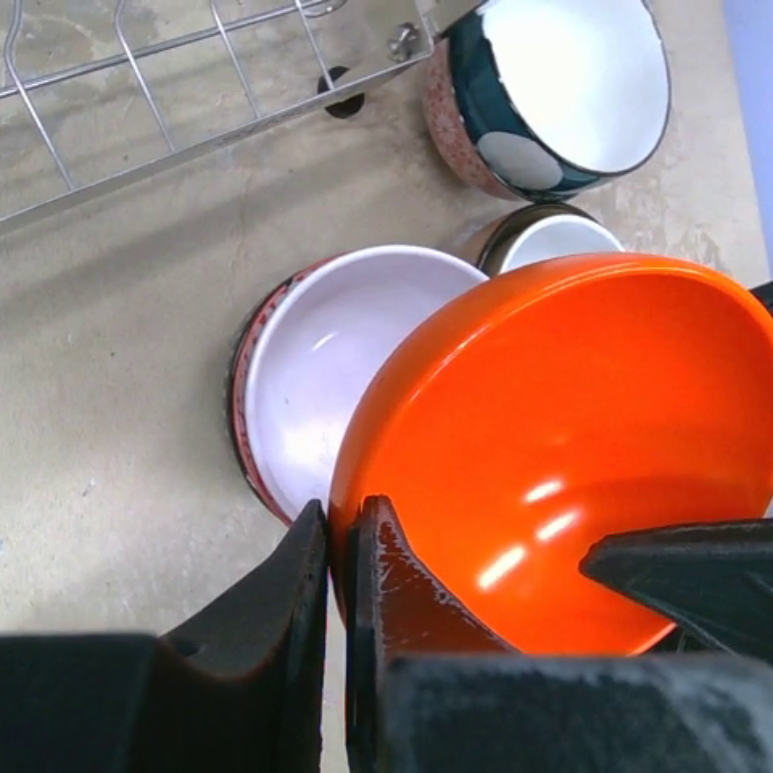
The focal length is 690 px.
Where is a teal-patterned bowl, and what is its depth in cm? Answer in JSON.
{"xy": [551, 89], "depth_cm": 30.4}
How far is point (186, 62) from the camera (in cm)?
29.5
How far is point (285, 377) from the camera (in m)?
0.268
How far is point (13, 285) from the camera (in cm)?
25.5
